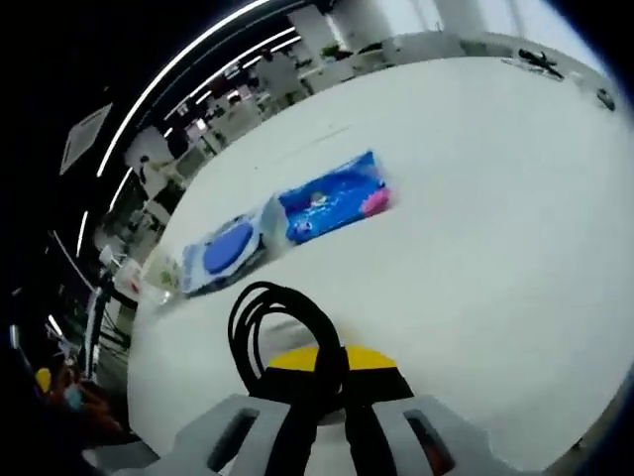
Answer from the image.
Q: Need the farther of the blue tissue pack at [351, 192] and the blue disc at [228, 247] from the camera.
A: The blue disc sits farther back.
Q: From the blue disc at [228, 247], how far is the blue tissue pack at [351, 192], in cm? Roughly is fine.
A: My estimate is 20 cm.
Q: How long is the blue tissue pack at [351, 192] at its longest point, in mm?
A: 128 mm.
